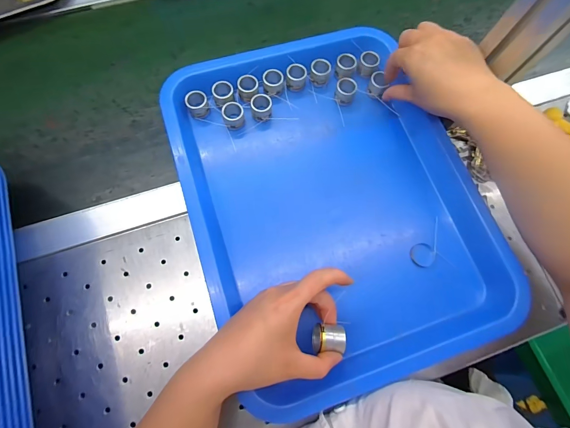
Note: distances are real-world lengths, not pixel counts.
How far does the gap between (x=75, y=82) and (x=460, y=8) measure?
0.56m

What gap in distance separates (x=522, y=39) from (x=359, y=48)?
0.17 metres

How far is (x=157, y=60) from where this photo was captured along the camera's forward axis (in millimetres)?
403

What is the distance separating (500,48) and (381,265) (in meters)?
0.24

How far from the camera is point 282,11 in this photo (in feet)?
1.44

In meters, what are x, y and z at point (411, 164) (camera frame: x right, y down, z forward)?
(0.156, -0.061, 0.370)

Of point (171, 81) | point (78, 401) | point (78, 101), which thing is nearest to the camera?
point (78, 401)

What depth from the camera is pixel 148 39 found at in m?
0.41

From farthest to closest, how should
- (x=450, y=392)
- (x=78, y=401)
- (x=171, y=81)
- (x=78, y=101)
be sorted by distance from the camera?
(x=78, y=101) → (x=171, y=81) → (x=78, y=401) → (x=450, y=392)

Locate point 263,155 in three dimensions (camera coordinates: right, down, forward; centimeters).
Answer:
(-2.6, -7.1, 36.3)

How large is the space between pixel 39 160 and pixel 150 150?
0.412 feet

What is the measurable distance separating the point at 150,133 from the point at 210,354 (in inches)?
10.68

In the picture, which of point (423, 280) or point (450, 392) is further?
point (423, 280)

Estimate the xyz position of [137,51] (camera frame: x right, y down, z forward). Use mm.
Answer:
(-200, -220, 408)

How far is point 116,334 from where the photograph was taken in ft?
1.01

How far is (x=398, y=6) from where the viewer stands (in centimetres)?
45.1

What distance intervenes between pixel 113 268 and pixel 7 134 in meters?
0.23

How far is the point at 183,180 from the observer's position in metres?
0.31

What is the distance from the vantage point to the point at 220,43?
0.42m

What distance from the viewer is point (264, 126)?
0.38 m

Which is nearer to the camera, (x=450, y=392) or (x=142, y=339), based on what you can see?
(x=450, y=392)

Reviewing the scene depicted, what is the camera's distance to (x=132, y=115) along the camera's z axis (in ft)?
1.24

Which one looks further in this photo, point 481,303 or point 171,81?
point 171,81
